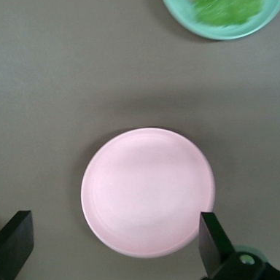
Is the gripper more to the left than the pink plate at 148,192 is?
Yes
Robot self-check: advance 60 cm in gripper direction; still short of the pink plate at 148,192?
No
